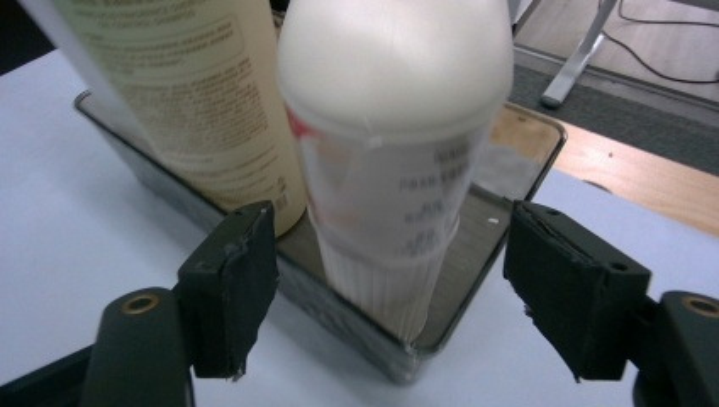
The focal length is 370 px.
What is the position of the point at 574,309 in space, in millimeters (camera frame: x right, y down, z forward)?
(44, 22, 74)

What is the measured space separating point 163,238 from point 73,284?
6.1 cm

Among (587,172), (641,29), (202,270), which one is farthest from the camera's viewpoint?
(641,29)

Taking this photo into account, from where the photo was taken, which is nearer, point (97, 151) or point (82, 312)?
point (82, 312)

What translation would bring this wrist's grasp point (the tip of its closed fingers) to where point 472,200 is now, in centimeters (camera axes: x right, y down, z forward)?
(7.3, -0.8, 15.5)

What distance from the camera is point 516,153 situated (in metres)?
0.236

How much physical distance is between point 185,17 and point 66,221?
0.226 meters

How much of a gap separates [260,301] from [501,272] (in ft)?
0.628

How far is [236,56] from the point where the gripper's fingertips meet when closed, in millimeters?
95

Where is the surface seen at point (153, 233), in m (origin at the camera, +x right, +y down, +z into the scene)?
(-0.147, 0.022, 0.262)

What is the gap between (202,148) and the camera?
17.1 cm

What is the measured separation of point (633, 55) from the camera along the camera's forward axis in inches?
56.28

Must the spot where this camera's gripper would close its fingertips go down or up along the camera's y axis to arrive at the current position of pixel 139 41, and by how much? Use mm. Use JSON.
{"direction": "up", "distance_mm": 63}

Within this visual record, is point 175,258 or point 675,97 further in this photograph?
point 675,97

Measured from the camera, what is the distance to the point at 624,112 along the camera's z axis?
1.246 meters

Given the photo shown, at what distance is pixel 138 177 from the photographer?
27.4 cm

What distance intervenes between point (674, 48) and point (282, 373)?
6.305 feet

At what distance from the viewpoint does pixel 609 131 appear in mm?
1198

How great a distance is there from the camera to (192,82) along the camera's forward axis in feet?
0.474

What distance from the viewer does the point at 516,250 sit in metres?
0.093

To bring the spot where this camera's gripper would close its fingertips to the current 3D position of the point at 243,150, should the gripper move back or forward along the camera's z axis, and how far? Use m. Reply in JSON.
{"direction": "forward", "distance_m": 0.067}

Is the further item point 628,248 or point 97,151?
point 97,151

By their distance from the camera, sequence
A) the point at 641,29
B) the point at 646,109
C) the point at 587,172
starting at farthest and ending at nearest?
1. the point at 641,29
2. the point at 646,109
3. the point at 587,172

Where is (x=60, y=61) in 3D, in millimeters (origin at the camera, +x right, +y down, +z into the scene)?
(-319, -151, 390)

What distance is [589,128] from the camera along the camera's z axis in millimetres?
1211

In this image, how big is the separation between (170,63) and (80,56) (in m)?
0.092

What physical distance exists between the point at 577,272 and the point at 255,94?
14.3 cm
